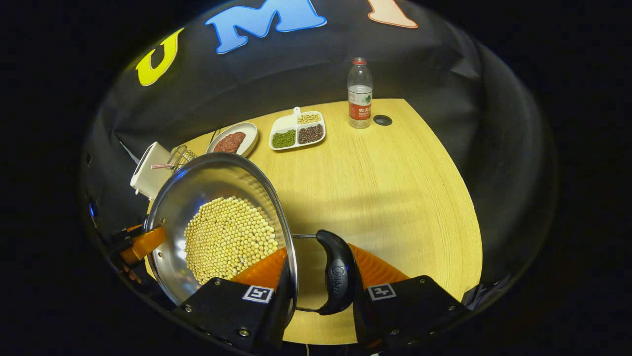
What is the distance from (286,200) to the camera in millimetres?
327

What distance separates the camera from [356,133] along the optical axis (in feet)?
1.303

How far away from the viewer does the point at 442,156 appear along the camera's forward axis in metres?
0.305

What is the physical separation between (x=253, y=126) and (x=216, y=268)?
1.542 feet

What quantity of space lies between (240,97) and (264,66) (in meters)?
0.163

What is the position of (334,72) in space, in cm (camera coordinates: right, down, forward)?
(5.5, -38.5, 38.4)

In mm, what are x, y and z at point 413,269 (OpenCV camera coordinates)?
(169, 175, 200)

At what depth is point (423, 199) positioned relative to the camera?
26.7 cm

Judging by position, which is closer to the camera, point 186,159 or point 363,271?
point 363,271

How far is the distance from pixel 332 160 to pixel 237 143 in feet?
1.037

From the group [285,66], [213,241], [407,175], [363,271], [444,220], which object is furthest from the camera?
[285,66]

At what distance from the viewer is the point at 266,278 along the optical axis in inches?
3.17

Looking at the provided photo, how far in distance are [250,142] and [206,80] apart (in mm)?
327

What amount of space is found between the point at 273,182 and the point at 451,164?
0.445 meters

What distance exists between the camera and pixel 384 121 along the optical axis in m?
0.405

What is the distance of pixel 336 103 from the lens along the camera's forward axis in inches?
19.57

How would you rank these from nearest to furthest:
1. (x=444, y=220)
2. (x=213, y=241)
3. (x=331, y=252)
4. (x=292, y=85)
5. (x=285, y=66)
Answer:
(x=331, y=252)
(x=213, y=241)
(x=444, y=220)
(x=285, y=66)
(x=292, y=85)

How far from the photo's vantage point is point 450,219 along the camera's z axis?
228 mm

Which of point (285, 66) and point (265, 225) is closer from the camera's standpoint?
point (265, 225)

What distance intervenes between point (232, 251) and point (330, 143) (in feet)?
1.127

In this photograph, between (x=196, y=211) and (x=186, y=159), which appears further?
(x=186, y=159)

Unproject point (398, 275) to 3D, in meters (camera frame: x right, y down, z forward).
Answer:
(0.053, 0.068, 0.075)

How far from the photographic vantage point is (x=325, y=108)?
0.491 meters
